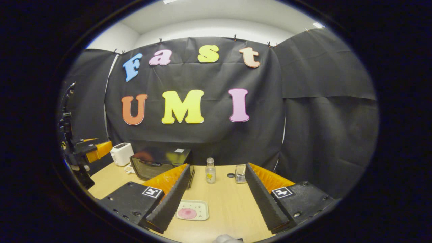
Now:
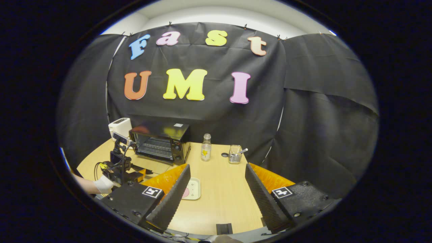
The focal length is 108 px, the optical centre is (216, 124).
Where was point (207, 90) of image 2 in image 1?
[206, 111]
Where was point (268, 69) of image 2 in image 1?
[264, 81]
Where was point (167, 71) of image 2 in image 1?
[163, 94]
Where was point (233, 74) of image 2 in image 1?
[229, 91]
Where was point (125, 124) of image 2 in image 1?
[126, 149]
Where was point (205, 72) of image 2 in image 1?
[201, 92]
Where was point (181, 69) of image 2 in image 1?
[177, 90]
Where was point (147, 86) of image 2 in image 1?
[145, 110]
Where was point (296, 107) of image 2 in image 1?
[298, 116]
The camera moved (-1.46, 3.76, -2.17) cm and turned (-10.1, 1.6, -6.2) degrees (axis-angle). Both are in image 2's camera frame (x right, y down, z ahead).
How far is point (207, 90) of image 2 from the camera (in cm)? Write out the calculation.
Match in image 1: (206, 111)
Lens distortion: too large to triangulate
Estimated depth ~ 83.3 cm
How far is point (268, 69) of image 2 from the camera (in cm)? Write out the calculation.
Match in image 1: (264, 81)
Lens distortion: too large to triangulate
Estimated depth ~ 78.5 cm
